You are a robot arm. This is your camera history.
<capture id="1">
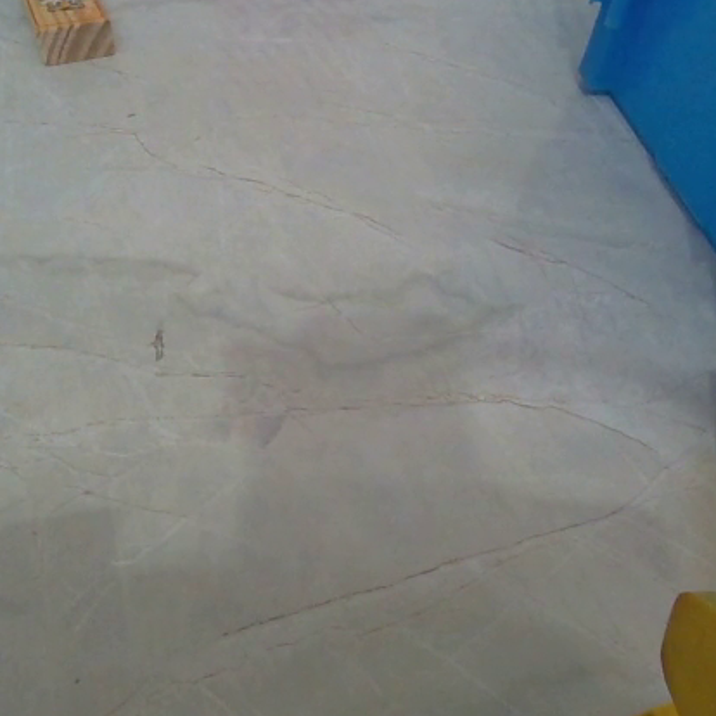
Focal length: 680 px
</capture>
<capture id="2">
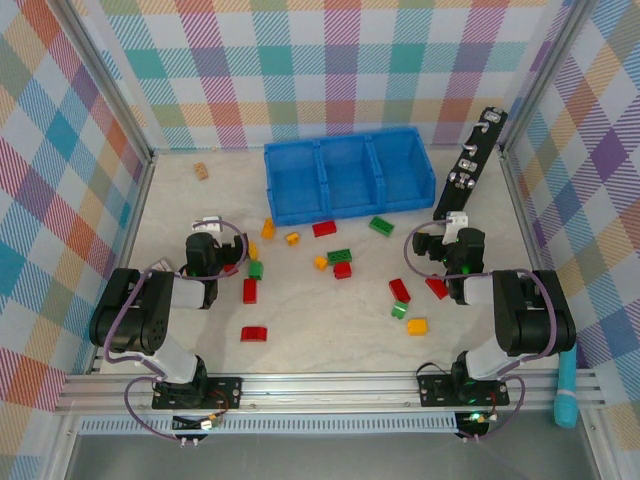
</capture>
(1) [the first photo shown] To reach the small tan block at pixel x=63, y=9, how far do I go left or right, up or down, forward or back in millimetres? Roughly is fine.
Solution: left by 102mm, up by 87mm, forward by 243mm
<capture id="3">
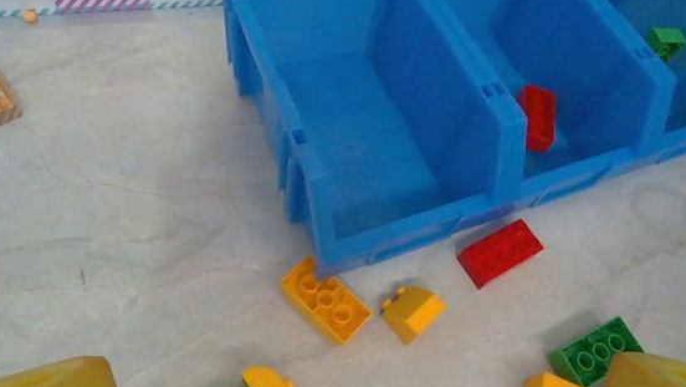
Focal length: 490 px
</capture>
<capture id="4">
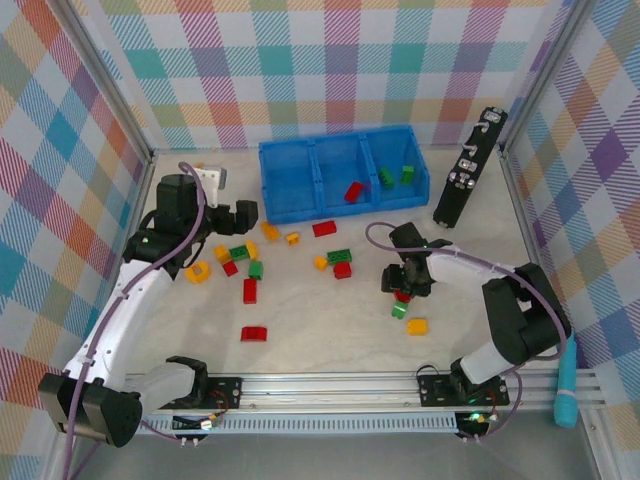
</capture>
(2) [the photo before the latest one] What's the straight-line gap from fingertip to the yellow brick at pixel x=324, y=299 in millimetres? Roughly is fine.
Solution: 265mm
